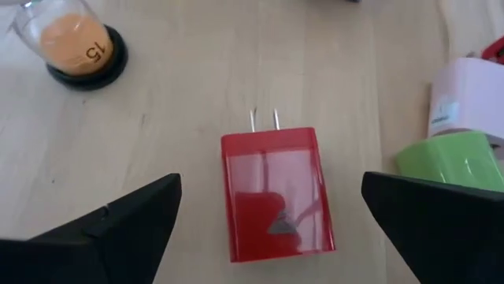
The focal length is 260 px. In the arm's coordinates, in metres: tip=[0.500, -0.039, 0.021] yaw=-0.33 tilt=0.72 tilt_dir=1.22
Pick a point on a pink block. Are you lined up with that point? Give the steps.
Pink block: at (465, 98)
Spot straight below the gripper: (275, 186)
Error right in the image ≈ 0.101 m
Error up in the image ≈ 0.046 m
Image right, in the arm's axes = (cos(yaw), sin(yaw)) = (cos(-0.33), sin(-0.33)) = (0.946, -0.324)
Image up, in the arm's axes = (-sin(yaw), cos(yaw)) = (0.324, 0.946)
Move = error right × image right + error up × image up = 0.101 × (0.946, -0.324) + 0.046 × (0.324, 0.946) = (0.110, 0.011) m
New position = tip + move = (0.500, -0.039) + (0.110, 0.011) = (0.610, -0.028) m
Length of the move = √(0.110² + 0.011²) = 0.111 m
Lined up (within 0.02 m)? 0.111 ≥ 0.02, so no
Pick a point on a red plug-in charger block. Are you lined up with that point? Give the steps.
Red plug-in charger block: at (276, 193)
Spot straight below the gripper: (275, 186)
Error right in the image ≈ 0.000 m
Error up in the image ≈ -0.003 m
Image right, in the arm's axes = (cos(yaw), sin(yaw)) = (cos(-0.33), sin(-0.33)) = (0.946, -0.324)
Image up, in the arm's axes = (-sin(yaw), cos(yaw)) = (0.324, 0.946)
Move = error right × image right + error up × image up = 0.000 × (0.946, -0.324) + (-0.003) × (0.324, 0.946) = (-0.001, -0.003) m
New position = tip + move = (0.500, -0.039) + (-0.001, -0.003) = (0.499, -0.042) m
Length of the move = √((-0.001)² + (-0.003)²) = 0.003 m
Lined up (within 0.02 m)? 0.003 < 0.02, so yes
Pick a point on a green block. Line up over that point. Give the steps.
Green block: at (449, 158)
Spot straight below the gripper: (275, 186)
Error right in the image ≈ 0.078 m
Error up in the image ≈ 0.012 m
Image right, in the arm's axes = (cos(yaw), sin(yaw)) = (cos(-0.33), sin(-0.33)) = (0.946, -0.324)
Image up, in the arm's axes = (-sin(yaw), cos(yaw)) = (0.324, 0.946)
Move = error right × image right + error up × image up = 0.078 × (0.946, -0.324) + 0.012 × (0.324, 0.946) = (0.078, -0.014) m
New position = tip + move = (0.500, -0.039) + (0.078, -0.014) = (0.578, -0.053) m
Length of the move = √(0.078² + (-0.014)²) = 0.079 m
Lined up before the move (within 0.02 m)? 0.079 ≥ 0.02, so no
